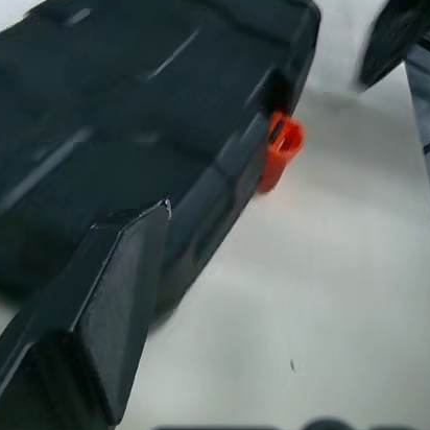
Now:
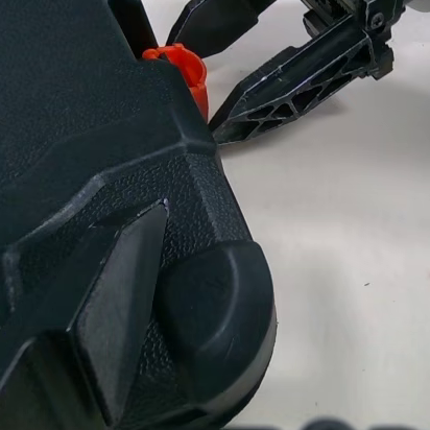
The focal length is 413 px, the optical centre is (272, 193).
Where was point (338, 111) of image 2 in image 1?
hidden
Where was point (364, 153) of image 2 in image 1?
hidden
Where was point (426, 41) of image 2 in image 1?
hidden
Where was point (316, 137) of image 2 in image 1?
hidden
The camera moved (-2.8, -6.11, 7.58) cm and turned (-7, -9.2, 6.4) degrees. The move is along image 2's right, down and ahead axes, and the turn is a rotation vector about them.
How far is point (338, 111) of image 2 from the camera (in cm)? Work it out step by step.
Match in image 1: hidden, so can't triangulate
Depth ≈ 19.4 cm
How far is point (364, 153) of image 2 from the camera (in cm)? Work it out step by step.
Match in image 1: hidden, so can't triangulate
Depth ≈ 18.2 cm
